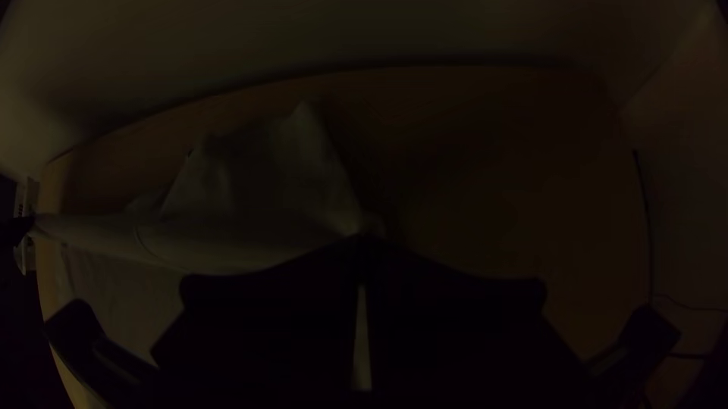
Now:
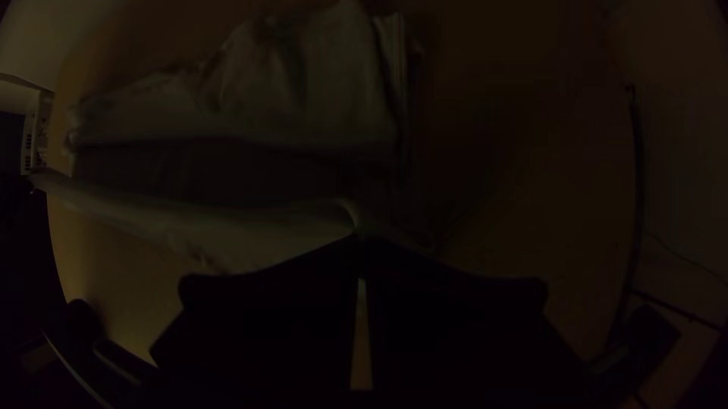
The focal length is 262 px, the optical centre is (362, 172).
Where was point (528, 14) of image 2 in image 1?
[558, 228]
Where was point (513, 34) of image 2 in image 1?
[536, 273]
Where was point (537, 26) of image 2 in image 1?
[566, 242]
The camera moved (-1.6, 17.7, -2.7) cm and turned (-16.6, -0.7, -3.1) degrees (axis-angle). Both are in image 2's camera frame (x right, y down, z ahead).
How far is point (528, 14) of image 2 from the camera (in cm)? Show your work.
Same point in image 1: (558, 228)
Lens distortion: too large to triangulate
Depth ≈ 20.0 cm
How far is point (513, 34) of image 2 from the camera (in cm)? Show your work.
Same point in image 1: (536, 273)
Lens distortion: too large to triangulate
Depth ≈ 20.2 cm
